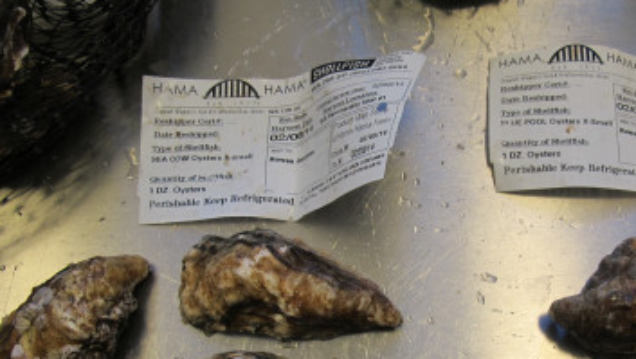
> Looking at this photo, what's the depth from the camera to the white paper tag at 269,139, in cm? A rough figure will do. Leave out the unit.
39
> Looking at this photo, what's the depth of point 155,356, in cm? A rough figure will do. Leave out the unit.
37
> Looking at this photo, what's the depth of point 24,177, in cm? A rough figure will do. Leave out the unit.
40
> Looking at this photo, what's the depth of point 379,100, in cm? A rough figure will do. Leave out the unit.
38
